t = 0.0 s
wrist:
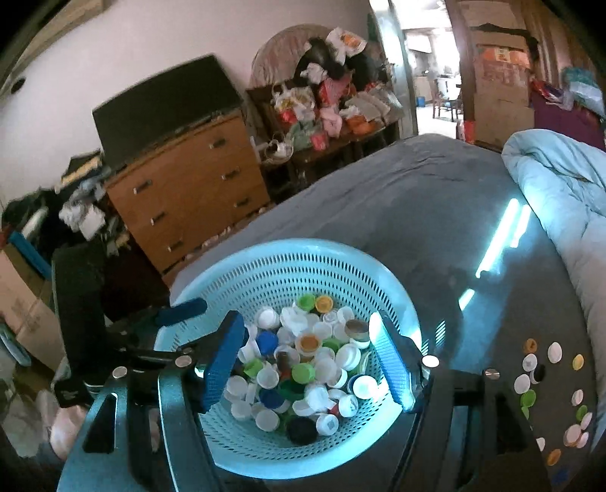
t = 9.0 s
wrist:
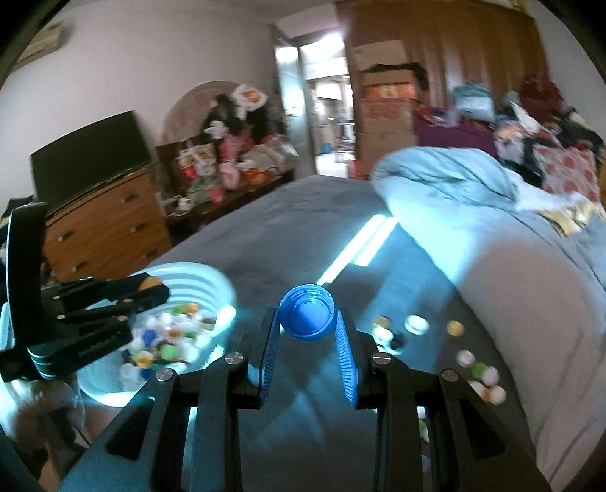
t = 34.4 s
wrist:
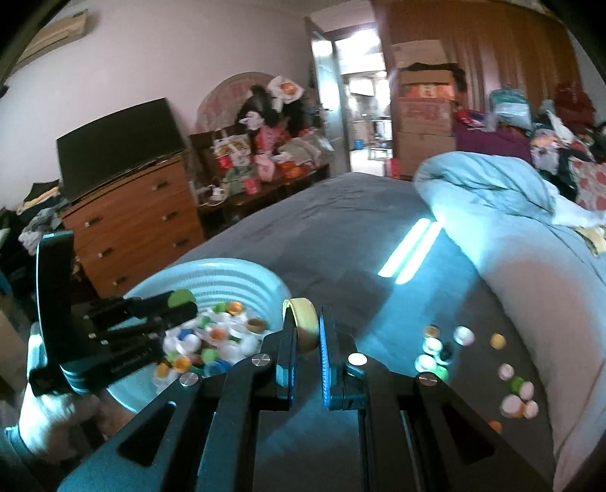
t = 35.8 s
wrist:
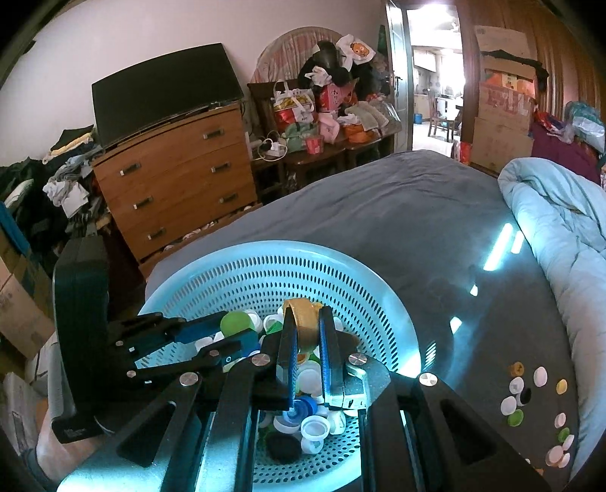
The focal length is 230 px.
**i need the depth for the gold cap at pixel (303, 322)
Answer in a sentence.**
The camera is separated from the gold cap at pixel (303, 322) by 11.5 cm.

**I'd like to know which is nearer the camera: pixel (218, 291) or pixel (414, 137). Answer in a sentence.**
From the camera's viewpoint, the closer of pixel (218, 291) and pixel (414, 137) is pixel (218, 291).

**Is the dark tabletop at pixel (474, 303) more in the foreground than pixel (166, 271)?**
Yes

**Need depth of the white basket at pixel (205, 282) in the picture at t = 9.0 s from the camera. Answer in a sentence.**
The camera is separated from the white basket at pixel (205, 282) in the picture at t = 9.0 s by 43.4 cm.

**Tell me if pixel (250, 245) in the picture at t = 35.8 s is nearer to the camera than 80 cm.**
Yes

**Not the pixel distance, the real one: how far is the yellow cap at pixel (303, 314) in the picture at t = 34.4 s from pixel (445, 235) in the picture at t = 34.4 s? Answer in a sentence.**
The yellow cap at pixel (303, 314) in the picture at t = 34.4 s and pixel (445, 235) in the picture at t = 34.4 s are 71.9 cm apart.

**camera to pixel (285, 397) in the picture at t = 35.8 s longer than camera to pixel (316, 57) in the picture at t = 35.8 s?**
No

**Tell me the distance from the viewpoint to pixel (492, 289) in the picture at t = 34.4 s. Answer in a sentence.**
Relative to the camera, pixel (492, 289) in the picture at t = 34.4 s sits at a depth of 42.2 cm.

